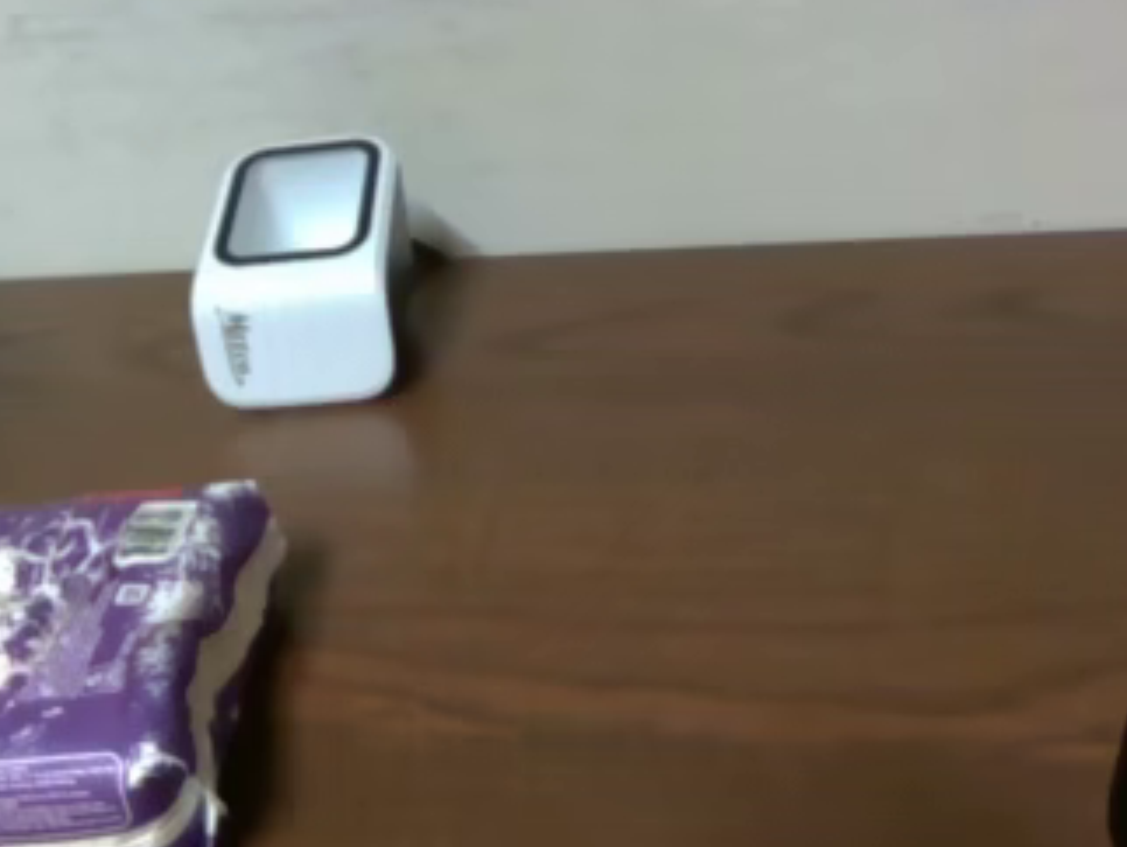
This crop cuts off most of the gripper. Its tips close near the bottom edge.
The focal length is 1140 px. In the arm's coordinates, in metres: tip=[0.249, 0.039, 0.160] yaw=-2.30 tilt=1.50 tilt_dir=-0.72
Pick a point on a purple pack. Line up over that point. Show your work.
Purple pack: at (33, 642)
Spot straight below the gripper: below the image
Offset right in the image ~ -0.141 m
Offset up in the image ~ 0.168 m
Image right, in the arm's axes = (cos(yaw), sin(yaw)) = (cos(-2.30), sin(-2.30)) = (-0.666, -0.746)
Image up, in the arm's axes = (-sin(yaw), cos(yaw)) = (0.746, -0.666)
Move = offset right * image right + offset up * image up = -0.141 * (-0.666, -0.746) + 0.168 * (0.746, -0.666) = (0.219, -0.007) m
Goal = tip + move = (0.249, 0.039) + (0.219, -0.007) = (0.468, 0.032) m
Distance to move = sqrt(0.219**2 + (-0.007)**2) = 0.219 m
Lined up already (within 0.02 m)? 0.219 >= 0.02, so no
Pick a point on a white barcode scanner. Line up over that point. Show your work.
White barcode scanner: at (302, 260)
Spot straight below the gripper: below the image
Offset right in the image ~ -0.105 m
Offset up in the image ~ 0.400 m
Image right, in the arm's axes = (cos(yaw), sin(yaw)) = (cos(-2.30), sin(-2.30)) = (-0.666, -0.746)
Image up, in the arm's axes = (-sin(yaw), cos(yaw)) = (0.746, -0.666)
Move = offset right * image right + offset up * image up = -0.105 * (-0.666, -0.746) + 0.400 * (0.746, -0.666) = (0.368, -0.188) m
Goal = tip + move = (0.249, 0.039) + (0.368, -0.188) = (0.617, -0.149) m
Distance to move = sqrt(0.368**2 + (-0.188)**2) = 0.413 m
Lined up already (within 0.02 m)? 0.413 >= 0.02, so no
